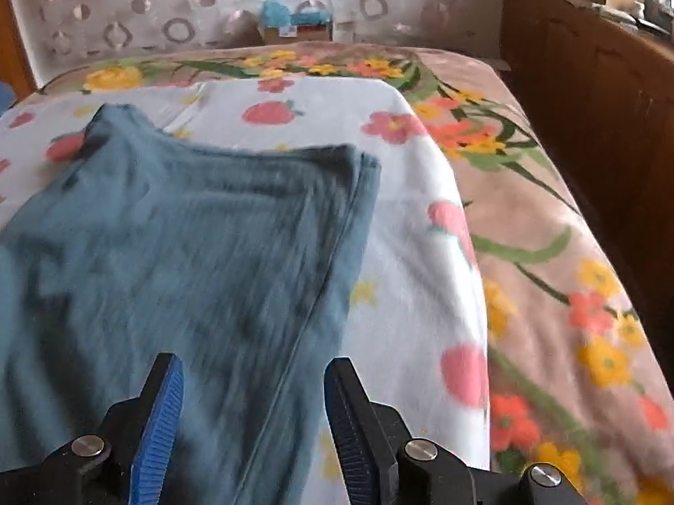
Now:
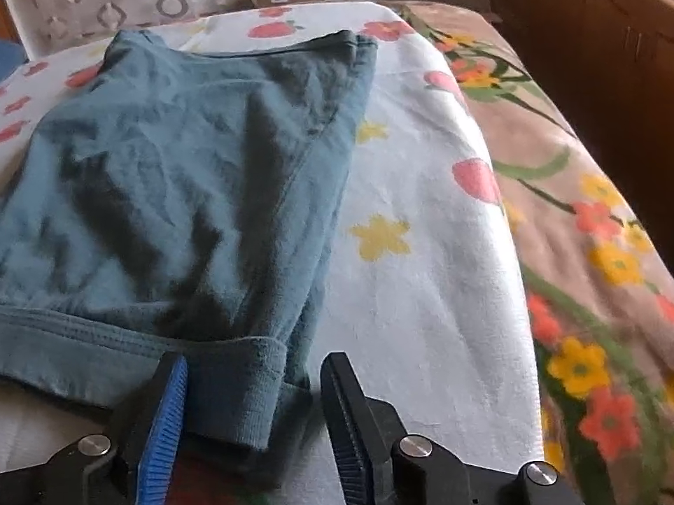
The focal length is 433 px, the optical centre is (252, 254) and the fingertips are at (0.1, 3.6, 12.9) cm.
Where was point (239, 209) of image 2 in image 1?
[213, 408]
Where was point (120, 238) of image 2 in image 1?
[83, 417]
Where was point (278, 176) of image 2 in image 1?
[262, 384]
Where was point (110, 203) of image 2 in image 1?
[73, 369]
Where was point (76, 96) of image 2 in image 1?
[50, 190]
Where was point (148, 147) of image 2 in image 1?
[116, 293]
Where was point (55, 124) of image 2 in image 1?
[22, 239]
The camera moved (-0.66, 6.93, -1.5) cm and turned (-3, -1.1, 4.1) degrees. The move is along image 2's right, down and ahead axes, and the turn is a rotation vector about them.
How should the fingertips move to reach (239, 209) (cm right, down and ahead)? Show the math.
Match in image 1: (213, 408)
Lens distortion: small
With the camera's turn undone = (213, 408) rotated by (3, 1.1, -4.1) degrees = (232, 385)
Disparity in y = 385 − 209 = 176 px
Pixels from centre = 385 − 254 = 131 px
Depth = (focal length × move down − pixels from centre × move ahead) ÷ disparity = (433 × 6.93 − 131 × (-1.5)) ÷ 176 = (3000.69 − (-196.5)) ÷ 176 = 3197.19 ÷ 176 = 18.2 cm
Right of the camera = (x − centre x) × depth ÷ focal length = (239 − 252) × 18.2 ÷ 433 = -0.5 cm
Down from the camera = (y − centre y) × depth ÷ focal length = (209 − 254) × 18.2 ÷ 433 = -1.9 cm
From the fingertips = (right, down, depth) − fingertips = (-0.5, -1.9, 18.2) − (0.1, 3.6, 12.9) = (-0.6, -5.5, 5.3) cm
Between the fingers? no
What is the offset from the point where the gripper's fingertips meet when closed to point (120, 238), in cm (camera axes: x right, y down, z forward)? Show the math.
Match in image 1: (83, 417)
Lens distortion: too large to triangulate
Estimated depth ≈ 17.6 cm
Right of the camera = (x − centre x) × depth ÷ focal length = (120 − 252) × 17.6 ÷ 433 = -5.4 cm
Down from the camera = (y − centre y) × depth ÷ focal length = (238 − 254) × 17.6 ÷ 433 = -0.7 cm
From the fingertips = (right, down, depth) − fingertips = (-5.4, -0.7, 17.6) − (0.1, 3.6, 12.9) = (-5.5, -4.3, 4.7) cm
Between the fingers? no
